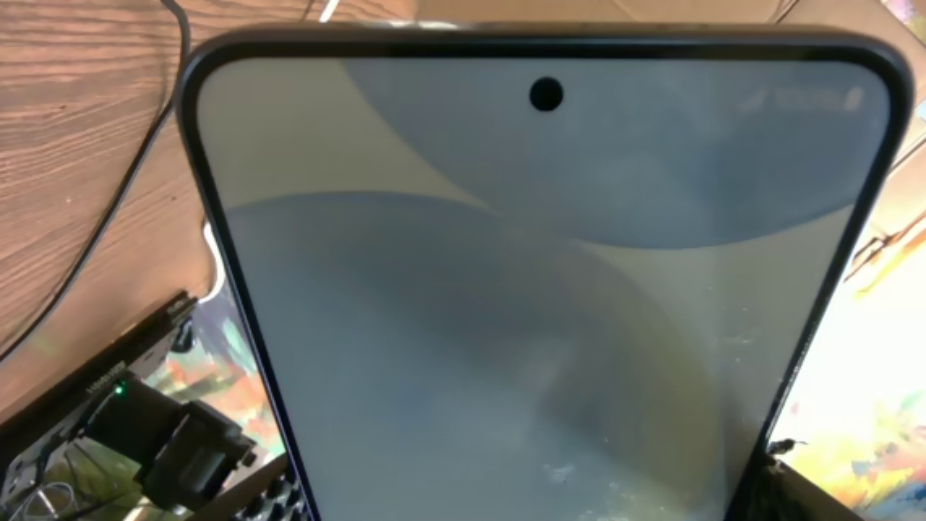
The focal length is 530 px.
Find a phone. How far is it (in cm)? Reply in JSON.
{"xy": [534, 309], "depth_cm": 6.9}
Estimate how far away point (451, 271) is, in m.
0.07
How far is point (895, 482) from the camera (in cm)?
119.2
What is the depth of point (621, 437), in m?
0.08
